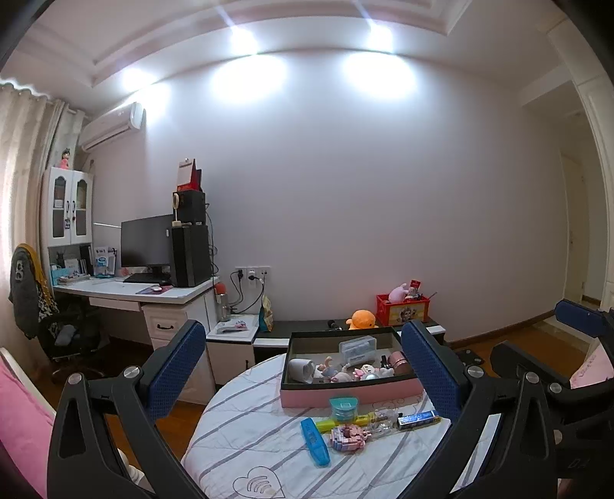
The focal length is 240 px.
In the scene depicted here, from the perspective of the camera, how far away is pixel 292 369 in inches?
18.13

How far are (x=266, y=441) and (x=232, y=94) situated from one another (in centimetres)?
201.1

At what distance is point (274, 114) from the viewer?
1501 mm

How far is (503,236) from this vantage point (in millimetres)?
1514

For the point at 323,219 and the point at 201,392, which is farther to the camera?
the point at 323,219

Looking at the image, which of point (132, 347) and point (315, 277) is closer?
point (315, 277)

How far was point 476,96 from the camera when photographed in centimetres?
139.8

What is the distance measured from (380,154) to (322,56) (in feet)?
3.250

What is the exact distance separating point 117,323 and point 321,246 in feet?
6.845

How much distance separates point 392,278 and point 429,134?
1156 mm

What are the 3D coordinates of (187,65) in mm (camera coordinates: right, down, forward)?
(-997, -1638, 1398)

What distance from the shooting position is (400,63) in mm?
1412

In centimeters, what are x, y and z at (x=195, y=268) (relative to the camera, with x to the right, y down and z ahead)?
(-63.1, 9.4, 131.7)

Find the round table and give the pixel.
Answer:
[246, 453]

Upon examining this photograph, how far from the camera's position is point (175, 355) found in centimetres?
7.8

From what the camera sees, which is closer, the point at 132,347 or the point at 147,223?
the point at 147,223

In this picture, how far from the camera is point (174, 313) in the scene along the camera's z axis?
1.080 m

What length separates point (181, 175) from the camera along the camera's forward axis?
1.317m
